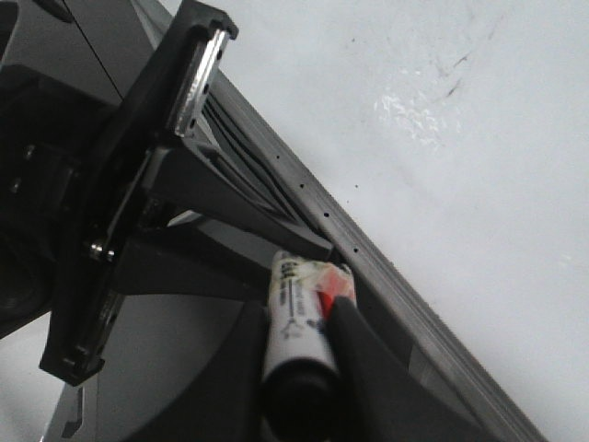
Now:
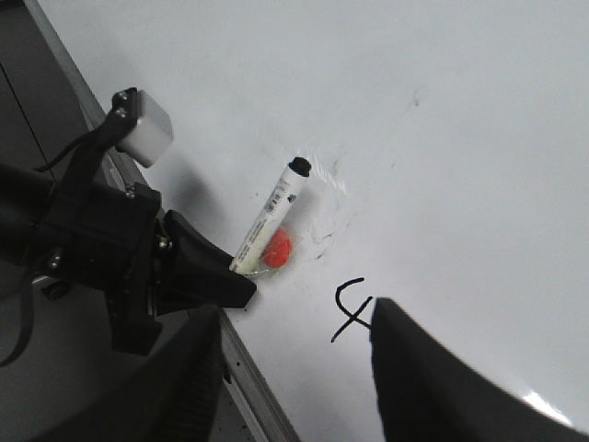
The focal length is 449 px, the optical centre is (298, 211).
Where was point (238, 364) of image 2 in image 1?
[356, 250]
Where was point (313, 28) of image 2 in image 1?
out of view
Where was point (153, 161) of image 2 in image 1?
moved
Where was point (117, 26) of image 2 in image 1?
out of view
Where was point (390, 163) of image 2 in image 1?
out of view
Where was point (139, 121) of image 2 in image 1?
moved
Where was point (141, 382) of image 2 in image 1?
on the gripper
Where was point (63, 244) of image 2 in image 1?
moved
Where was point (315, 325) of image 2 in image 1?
[456, 182]
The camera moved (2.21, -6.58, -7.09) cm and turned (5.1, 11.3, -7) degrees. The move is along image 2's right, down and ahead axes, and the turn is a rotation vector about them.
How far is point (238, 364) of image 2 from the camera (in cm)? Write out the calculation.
Match in image 1: (356, 250)
Lens distortion: small
Corrected for the turn = (356, 250) rotated by (-5.1, -11.3, 7) degrees = (260, 292)
Disparity in y = 292 - 364 = -72 px
Pixels from centre = 292 - 211 = 81 px
Depth = (focal length * move down - pixels from centre * move ahead) / disparity = (449 * (-6.58) - 81 * (-7.09)) / (-72) = (-2954.42 - (-574.29)) / (-72) = -2380.13 / (-72) = 33.1 cm
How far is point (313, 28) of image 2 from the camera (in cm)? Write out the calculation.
Match in image 1: out of view, so can't triangulate
Estimated depth ≈ 36.7 cm
